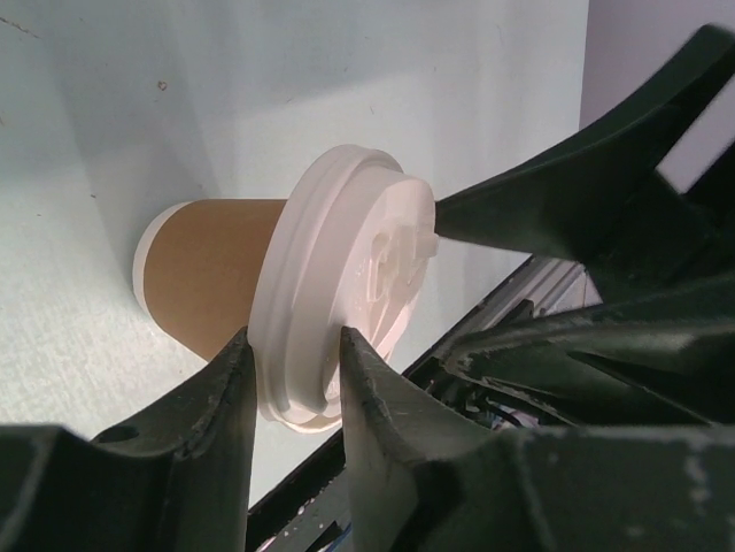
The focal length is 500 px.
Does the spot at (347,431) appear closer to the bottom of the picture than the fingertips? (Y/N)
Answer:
Y
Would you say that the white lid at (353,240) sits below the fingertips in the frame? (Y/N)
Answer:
N
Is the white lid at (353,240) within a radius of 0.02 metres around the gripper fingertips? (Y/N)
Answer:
N
